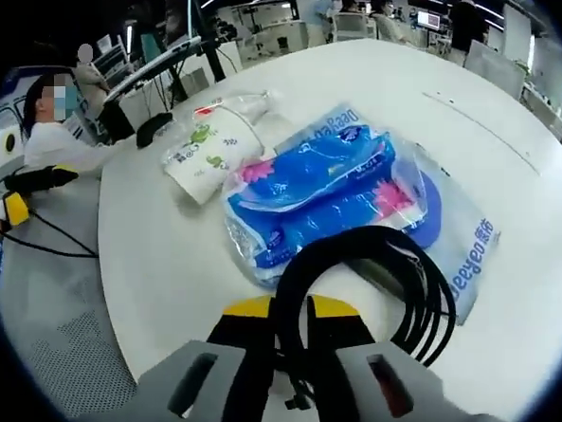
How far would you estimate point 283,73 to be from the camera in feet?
1.244

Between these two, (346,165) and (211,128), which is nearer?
(346,165)

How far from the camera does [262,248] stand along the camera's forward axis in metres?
0.133

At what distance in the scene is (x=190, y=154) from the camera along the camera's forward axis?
15.6 centimetres

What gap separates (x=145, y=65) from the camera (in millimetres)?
278

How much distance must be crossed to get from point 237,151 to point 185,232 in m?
0.092

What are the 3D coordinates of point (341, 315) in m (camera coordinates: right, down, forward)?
(0.029, 0.050, 0.083)

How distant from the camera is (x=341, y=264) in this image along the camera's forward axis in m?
0.134

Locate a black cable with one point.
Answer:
[367, 280]

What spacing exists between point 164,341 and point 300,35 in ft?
14.437

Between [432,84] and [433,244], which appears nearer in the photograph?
[433,244]

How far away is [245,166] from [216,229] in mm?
63

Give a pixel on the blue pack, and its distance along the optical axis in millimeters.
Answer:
(329,189), 133 millimeters

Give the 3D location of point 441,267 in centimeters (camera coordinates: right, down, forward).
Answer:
(12.0, 4.4, 11.0)

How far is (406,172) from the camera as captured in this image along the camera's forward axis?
0.438ft

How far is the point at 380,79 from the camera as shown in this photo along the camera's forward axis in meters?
0.300

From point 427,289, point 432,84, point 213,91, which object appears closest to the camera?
point 427,289

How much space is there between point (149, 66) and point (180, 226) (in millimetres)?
390

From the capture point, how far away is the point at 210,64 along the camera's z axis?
487 millimetres
